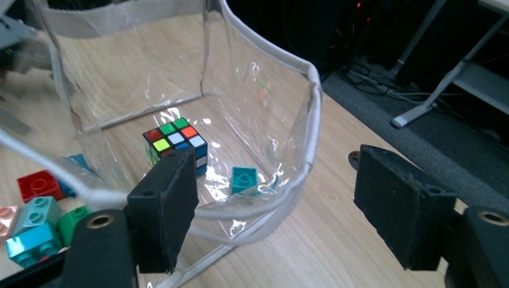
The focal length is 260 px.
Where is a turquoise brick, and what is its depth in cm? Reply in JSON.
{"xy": [41, 211], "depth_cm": 25.1}
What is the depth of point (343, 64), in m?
1.85
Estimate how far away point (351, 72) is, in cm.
192.8
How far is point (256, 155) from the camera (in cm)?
38.9
